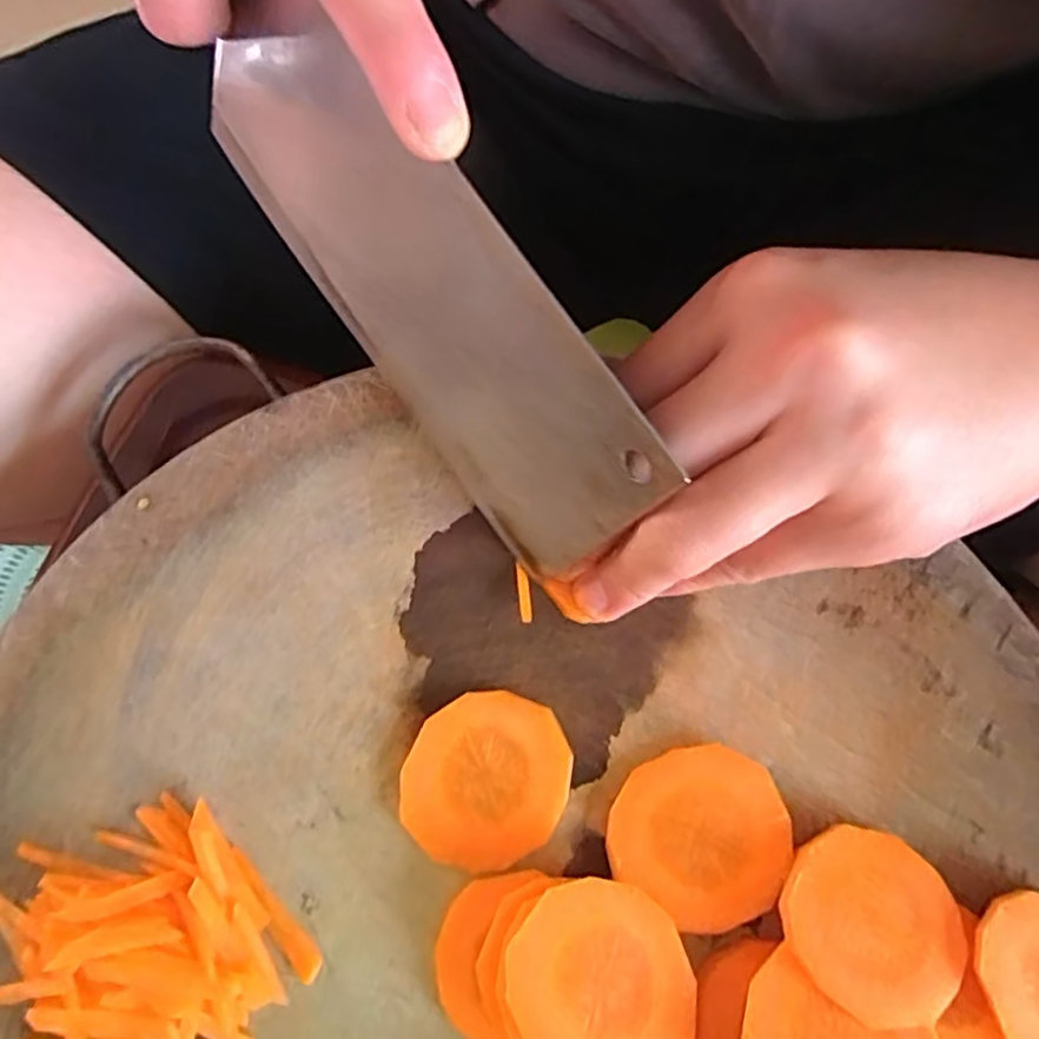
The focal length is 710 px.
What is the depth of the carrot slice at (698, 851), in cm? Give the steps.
Edge pixels: (703, 743), (703, 935)
Real size ≈ 5.3 cm
Size in pixels = 935 - 743 = 192 px
Depth = focal length · real size / size in pixels = 710 · 5.3 / 192 = 19.6 cm
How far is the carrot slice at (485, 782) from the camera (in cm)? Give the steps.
Edge pixels: (486, 690), (485, 872)
Real size ≈ 5.2 cm
Size in pixels = √((486 - 485)² + (872 - 690)²) = 182 px
Depth = focal length · real size / size in pixels = 710 · 5.2 / 182 = 20.3 cm
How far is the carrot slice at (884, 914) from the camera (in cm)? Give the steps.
Edge pixels: (873, 829), (873, 1028)
Real size ≈ 5.1 cm
Size in pixels = 1028 - 829 = 199 px
Depth = focal length · real size / size in pixels = 710 · 5.1 / 199 = 18.2 cm
